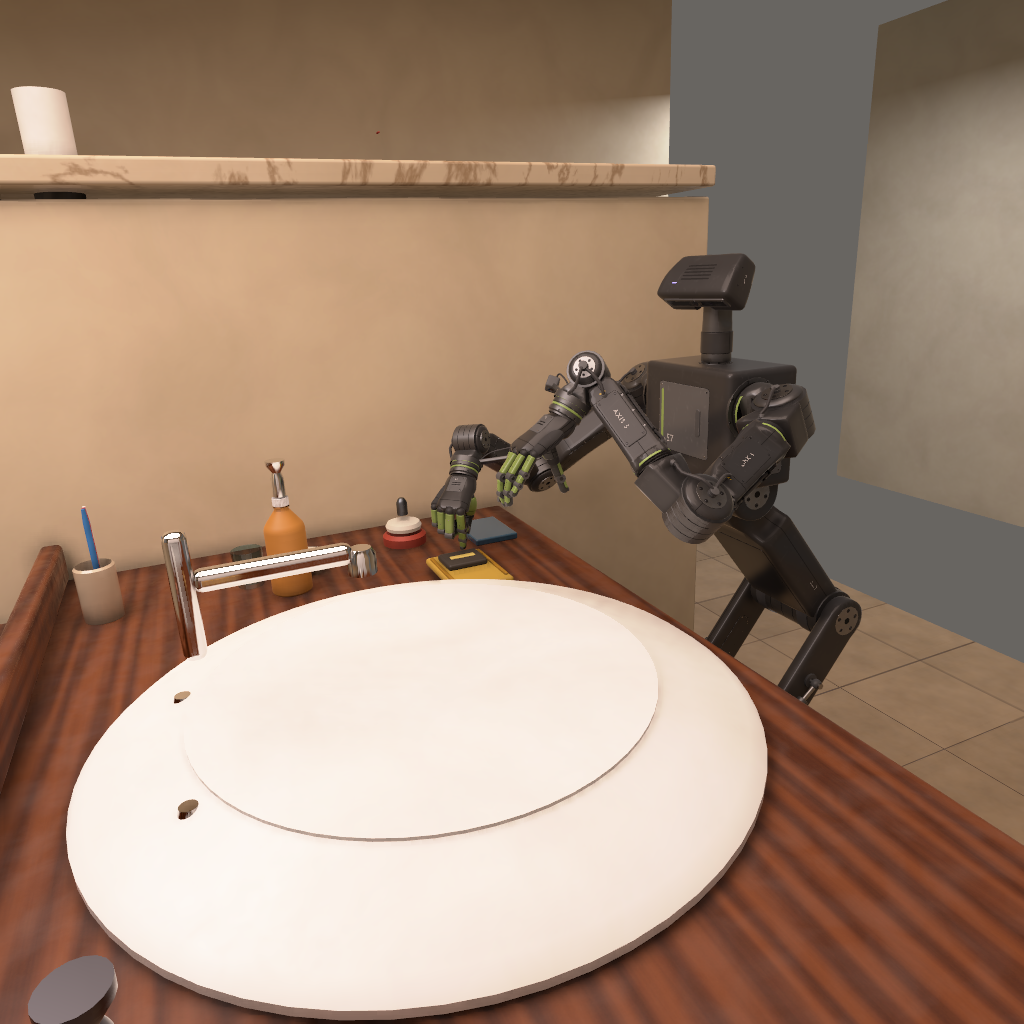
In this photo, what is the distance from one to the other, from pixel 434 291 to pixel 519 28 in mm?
1871

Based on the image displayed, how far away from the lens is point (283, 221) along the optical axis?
154.2 centimetres

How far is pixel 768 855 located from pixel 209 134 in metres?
2.813

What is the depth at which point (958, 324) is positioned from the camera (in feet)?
13.741

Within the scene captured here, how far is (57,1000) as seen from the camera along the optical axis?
0.346 metres

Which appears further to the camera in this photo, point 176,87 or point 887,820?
point 176,87

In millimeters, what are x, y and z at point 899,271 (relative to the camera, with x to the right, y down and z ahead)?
(2317, -1438, 4468)

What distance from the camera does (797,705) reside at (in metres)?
1.005

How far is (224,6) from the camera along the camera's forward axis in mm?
2525

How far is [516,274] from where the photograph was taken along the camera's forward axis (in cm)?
177.9

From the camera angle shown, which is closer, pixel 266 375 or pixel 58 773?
pixel 58 773

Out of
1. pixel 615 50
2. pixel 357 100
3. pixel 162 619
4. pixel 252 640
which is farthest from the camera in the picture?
pixel 615 50

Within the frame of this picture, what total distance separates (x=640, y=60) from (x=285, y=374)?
2471mm

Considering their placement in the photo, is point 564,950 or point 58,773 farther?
point 58,773

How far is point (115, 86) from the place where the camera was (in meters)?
2.461

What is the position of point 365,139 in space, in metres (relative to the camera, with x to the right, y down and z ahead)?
(-0.552, -1.403, 2.814)

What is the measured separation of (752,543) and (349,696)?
1013 millimetres

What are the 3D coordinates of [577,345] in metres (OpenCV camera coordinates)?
(0.166, -0.422, 1.895)

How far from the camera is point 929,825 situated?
2.574 feet

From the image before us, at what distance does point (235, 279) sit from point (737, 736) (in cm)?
129.2

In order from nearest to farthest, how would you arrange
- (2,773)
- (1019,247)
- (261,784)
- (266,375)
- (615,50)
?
(261,784), (2,773), (266,375), (615,50), (1019,247)

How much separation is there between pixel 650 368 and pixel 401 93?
1.892m

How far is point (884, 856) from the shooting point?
747 millimetres
